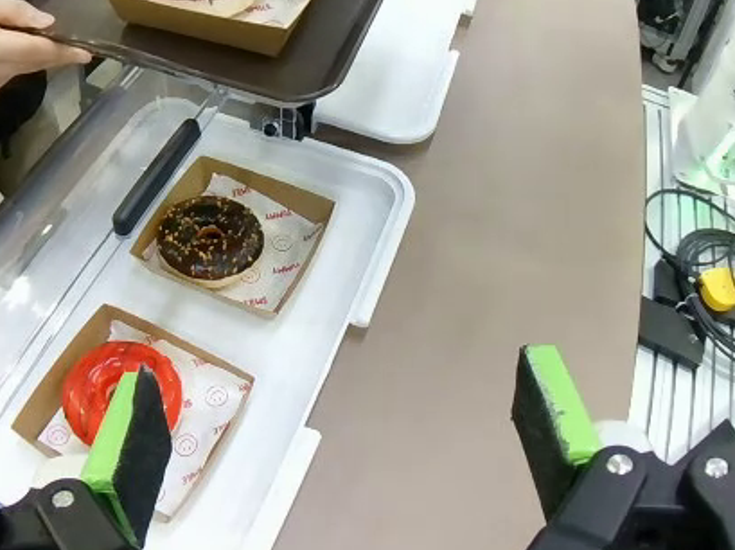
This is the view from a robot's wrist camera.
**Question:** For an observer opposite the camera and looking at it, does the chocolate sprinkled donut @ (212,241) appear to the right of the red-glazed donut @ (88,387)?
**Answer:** no

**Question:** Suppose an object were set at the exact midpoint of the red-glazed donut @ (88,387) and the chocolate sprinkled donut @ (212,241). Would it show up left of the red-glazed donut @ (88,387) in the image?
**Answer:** no

